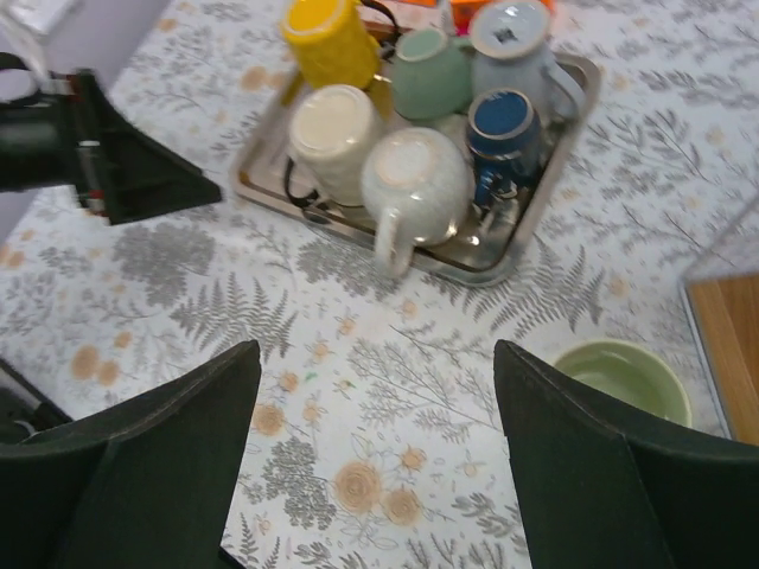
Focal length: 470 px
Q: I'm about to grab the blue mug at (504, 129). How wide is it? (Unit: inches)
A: Best guess: 2.3 in.
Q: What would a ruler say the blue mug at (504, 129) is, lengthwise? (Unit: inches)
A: Around 3.7 in, longest side.
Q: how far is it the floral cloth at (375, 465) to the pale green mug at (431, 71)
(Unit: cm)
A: About 37.2 cm.
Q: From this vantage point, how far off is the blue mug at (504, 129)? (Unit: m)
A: Close to 0.372 m.
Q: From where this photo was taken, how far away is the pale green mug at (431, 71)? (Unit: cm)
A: That's 45.4 cm.
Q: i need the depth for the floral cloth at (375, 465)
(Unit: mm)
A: The camera is 399 mm from the floral cloth at (375, 465).
